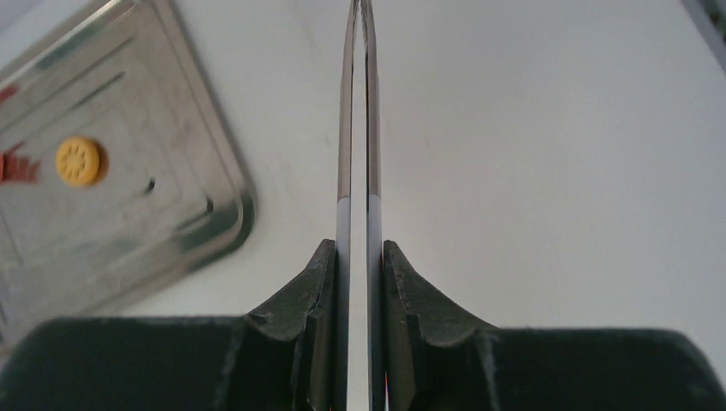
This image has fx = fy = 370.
How far forward, along the gripper's axis, is the steel tray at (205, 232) from the tips of the jaws?
=> 9.7 cm
Would moving the gripper 6.5 cm in its pointing direction leave it still before the yellow biscuit? Yes or no?
=> yes
Relative to the gripper, is the steel tray on the left? Yes or no?
=> yes
